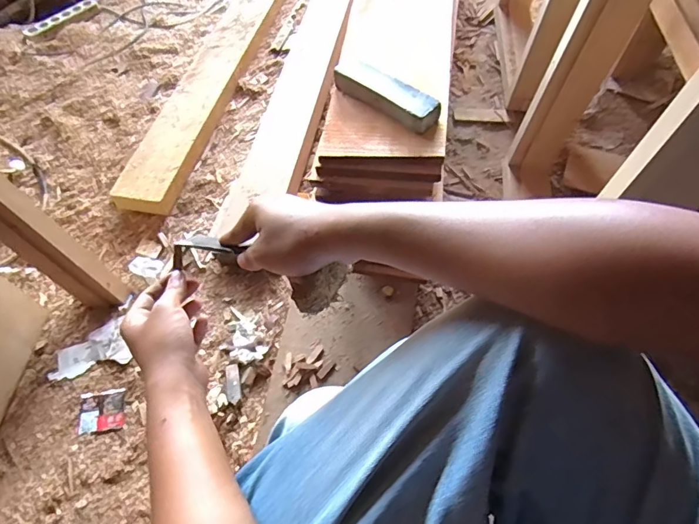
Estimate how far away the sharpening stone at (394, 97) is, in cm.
78.6
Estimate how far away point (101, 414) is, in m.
1.010
